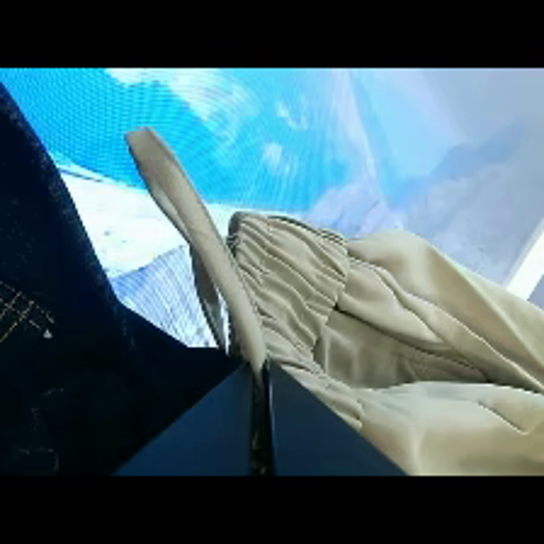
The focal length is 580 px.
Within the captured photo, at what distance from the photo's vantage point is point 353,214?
0.33 metres

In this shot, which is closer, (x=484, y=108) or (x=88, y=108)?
(x=88, y=108)

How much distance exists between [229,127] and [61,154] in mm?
81

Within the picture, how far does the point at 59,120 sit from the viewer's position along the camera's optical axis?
251 mm

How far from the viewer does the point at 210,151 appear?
283mm

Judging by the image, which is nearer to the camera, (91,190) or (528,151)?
(91,190)

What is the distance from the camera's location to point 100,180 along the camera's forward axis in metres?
0.26

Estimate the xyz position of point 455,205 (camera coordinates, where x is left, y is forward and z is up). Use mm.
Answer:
(-125, 363, 48)

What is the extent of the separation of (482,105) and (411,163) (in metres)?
0.06

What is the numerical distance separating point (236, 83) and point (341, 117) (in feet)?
0.21

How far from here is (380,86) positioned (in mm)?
320

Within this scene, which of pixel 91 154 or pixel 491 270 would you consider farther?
pixel 491 270

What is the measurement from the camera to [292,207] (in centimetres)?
31.0

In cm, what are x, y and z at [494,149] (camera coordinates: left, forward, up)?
(-15.0, 36.4, 8.3)

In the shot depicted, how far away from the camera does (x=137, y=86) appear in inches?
10.30

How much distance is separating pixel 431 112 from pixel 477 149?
1.69 inches

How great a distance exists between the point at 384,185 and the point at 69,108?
0.584 feet

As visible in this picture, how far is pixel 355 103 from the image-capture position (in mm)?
316

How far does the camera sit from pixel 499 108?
35.8 cm

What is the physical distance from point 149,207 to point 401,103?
6.25 inches

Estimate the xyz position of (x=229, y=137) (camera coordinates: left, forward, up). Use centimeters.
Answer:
(1.2, 28.7, 7.1)
